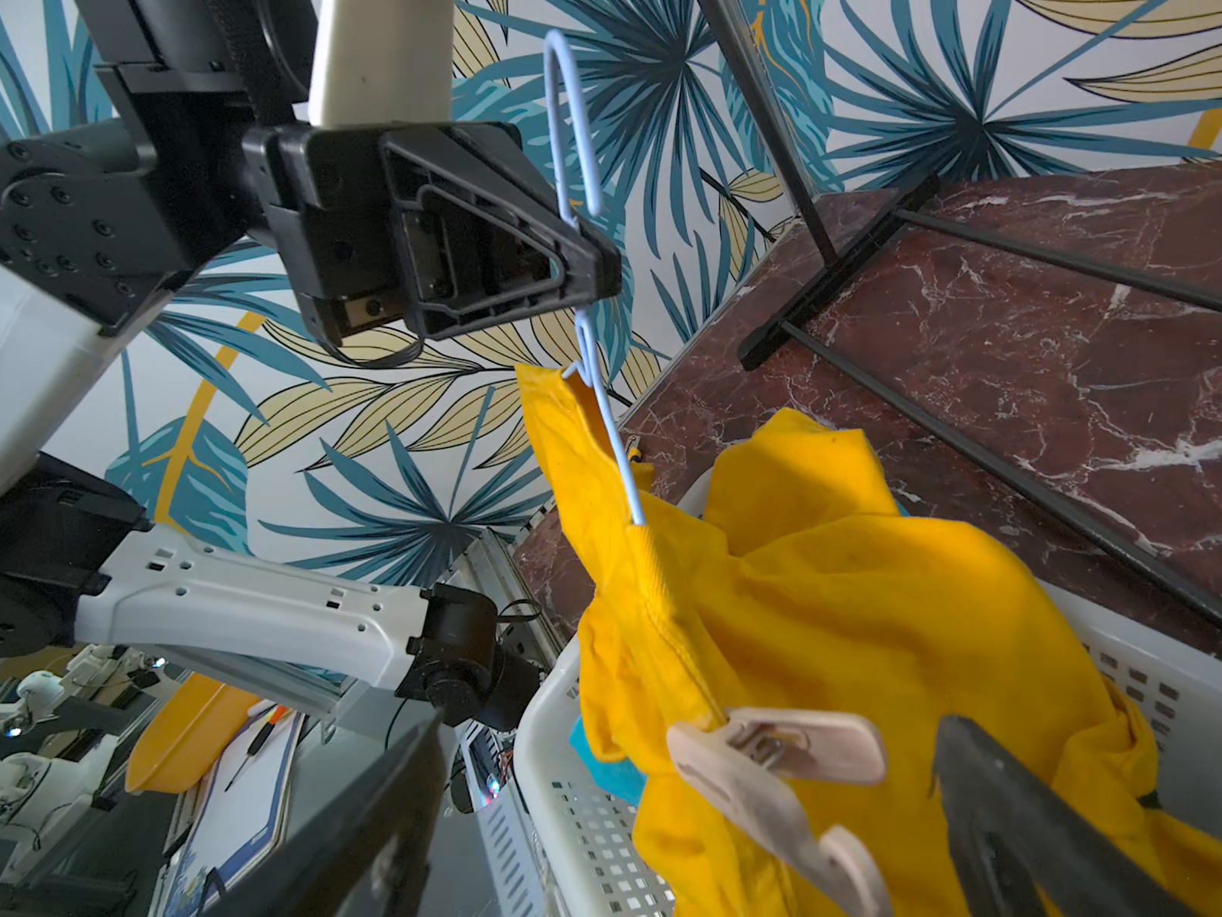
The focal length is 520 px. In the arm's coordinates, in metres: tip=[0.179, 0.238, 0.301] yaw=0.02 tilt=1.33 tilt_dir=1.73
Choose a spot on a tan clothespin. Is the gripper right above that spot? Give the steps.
Tan clothespin: pixel (733, 762)
Where the gripper would land: (763, 798)
Error right in the picture ≈ -0.006 m
Error up in the picture ≈ 0.008 m
Picture right, in the arm's axes = (cos(yaw), sin(yaw)) = (cos(0.02), sin(0.02)) = (1.000, 0.020)
Picture up, in the arm's axes = (-sin(yaw), cos(yaw)) = (-0.020, 1.000)
Move = error right × picture right + error up × picture up = -0.006 × (1.000, 0.020) + 0.008 × (-0.020, 1.000) = (-0.006, 0.008) m
New position = tip + move = (0.179, 0.238) + (-0.006, 0.008) = (0.173, 0.246) m
Distance to move = √((-0.006)² + 0.008²) = 0.010 m
Lined up (within 0.02 m)? 0.010 < 0.02, so yes
